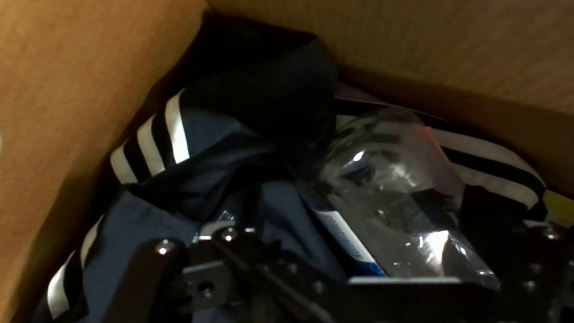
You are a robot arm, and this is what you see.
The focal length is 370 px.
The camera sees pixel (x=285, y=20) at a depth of 19.6 cm.
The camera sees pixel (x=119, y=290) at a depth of 9.2 cm.
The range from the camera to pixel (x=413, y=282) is 9.7 cm.
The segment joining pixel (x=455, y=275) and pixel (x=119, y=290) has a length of 13.1 cm.
